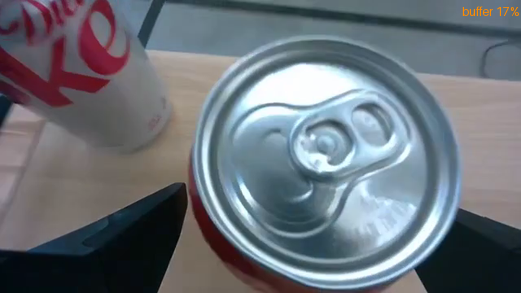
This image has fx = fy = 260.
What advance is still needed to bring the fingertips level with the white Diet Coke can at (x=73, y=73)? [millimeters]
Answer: 12 millimetres.
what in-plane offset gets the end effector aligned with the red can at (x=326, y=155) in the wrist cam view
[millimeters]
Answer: Right by 6 millimetres; up by 31 millimetres.
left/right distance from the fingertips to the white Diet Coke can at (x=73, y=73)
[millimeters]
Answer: Left by 86 millimetres.
